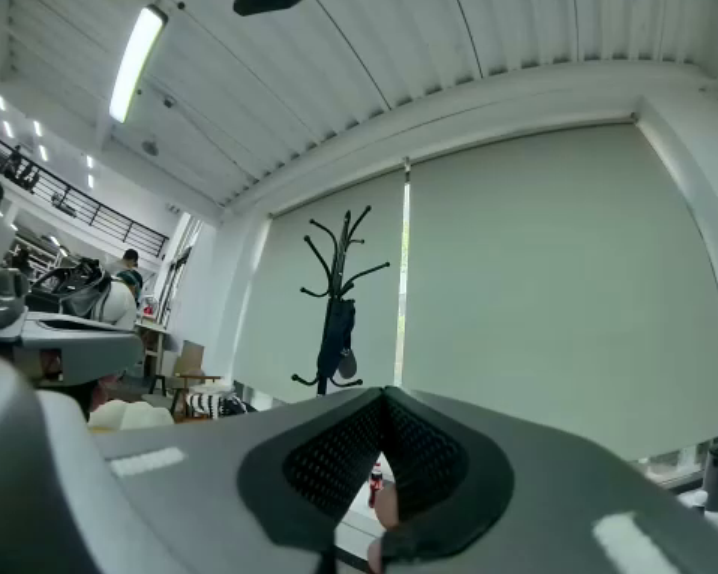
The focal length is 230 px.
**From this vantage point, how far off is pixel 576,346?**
approx. 0.69 m

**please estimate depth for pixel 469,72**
approx. 1.01 m

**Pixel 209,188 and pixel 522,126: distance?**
approx. 3.42 m

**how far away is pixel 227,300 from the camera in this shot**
approx. 2.10 m

